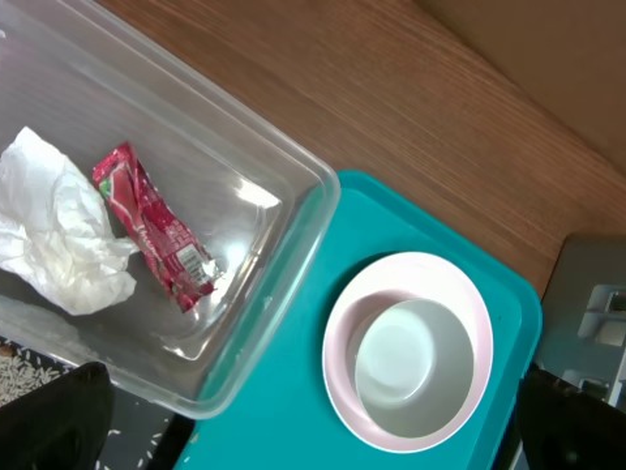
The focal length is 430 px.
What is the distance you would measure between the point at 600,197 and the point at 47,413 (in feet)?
2.023

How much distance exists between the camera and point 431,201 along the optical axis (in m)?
0.443

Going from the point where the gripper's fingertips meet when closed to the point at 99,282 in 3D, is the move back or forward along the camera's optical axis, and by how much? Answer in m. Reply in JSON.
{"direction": "forward", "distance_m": 0.206}

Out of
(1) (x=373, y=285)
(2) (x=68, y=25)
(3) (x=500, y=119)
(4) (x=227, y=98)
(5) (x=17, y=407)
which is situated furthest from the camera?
(3) (x=500, y=119)

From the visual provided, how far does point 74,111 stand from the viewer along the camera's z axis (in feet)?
1.100

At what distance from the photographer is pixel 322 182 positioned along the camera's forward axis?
0.295 m

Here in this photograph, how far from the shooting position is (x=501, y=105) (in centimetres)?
48.3

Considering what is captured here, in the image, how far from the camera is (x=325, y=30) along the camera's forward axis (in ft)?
1.363

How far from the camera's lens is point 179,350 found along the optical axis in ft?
1.143

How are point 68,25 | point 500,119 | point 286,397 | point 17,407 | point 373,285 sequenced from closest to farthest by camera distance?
point 17,407 → point 68,25 → point 286,397 → point 373,285 → point 500,119

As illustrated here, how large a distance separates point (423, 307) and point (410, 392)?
8.5cm

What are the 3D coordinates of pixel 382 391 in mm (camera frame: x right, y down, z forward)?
(67, 150, 405)

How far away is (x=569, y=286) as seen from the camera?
1.529 ft

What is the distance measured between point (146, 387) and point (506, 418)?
1.221 ft

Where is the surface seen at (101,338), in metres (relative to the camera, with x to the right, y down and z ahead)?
(-0.164, 0.080, 0.327)

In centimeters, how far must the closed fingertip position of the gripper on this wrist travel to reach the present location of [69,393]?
4.9

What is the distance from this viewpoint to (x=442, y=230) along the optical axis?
42.8cm

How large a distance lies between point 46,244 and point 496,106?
0.462 metres

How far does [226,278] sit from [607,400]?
0.356 m

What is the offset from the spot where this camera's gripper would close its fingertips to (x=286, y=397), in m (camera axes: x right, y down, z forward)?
(-0.024, 0.110, 0.281)

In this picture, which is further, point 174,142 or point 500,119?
point 500,119

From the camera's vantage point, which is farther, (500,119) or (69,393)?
(500,119)

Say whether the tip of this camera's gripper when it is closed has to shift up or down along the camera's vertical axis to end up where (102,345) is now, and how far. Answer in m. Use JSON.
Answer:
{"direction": "down", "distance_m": 0.051}

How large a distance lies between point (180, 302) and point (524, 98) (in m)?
0.446

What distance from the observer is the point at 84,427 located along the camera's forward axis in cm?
8.4

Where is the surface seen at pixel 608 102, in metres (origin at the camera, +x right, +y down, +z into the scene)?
(0.321, -0.144, 0.452)

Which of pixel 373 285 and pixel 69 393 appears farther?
pixel 373 285
